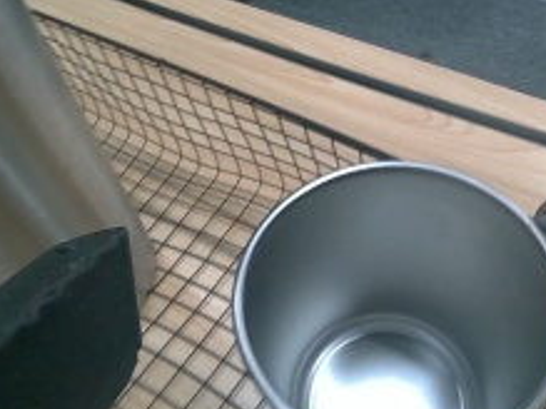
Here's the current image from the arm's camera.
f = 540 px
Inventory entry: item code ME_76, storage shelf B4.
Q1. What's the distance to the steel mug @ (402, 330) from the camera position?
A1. 19.4 centimetres.

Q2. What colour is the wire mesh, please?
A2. Black or dark brown

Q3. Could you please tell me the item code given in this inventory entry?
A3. The item code is ME_76.

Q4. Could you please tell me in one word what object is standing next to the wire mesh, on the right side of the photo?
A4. Mug

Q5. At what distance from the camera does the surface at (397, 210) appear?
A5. 17.1 centimetres.

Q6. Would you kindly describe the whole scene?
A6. An empty, shiny metal cup is seen from above at the lower right, next to a dark wire mesh over a light wooden surface. A dark, angular piece and a smooth greyish-beige shape are at the left. A dark grey surface is visible in the upper right corner.

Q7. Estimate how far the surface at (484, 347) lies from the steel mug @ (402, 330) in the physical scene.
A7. 3.3 centimetres.

